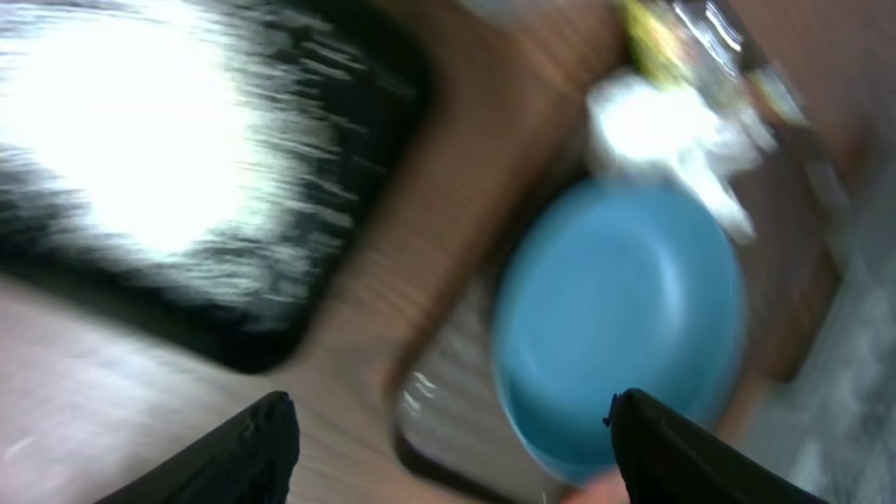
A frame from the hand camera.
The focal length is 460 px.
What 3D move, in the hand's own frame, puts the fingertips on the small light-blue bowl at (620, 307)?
133mm to the right, 123mm down and 231mm forward.

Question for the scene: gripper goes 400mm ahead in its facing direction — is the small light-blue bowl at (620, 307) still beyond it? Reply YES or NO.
NO.

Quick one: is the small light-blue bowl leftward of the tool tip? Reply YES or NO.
NO.

